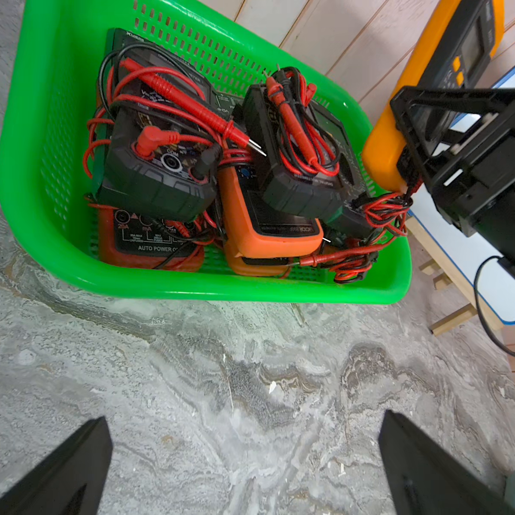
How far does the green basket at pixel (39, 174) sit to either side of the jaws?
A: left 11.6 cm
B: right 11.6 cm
A
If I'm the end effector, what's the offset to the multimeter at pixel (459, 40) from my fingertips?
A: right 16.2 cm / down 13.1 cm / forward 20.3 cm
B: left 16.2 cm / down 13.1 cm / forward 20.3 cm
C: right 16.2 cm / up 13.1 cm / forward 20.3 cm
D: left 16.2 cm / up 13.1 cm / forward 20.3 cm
C
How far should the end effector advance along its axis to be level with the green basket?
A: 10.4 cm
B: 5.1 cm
A
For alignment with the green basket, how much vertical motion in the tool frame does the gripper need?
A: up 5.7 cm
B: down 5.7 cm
A
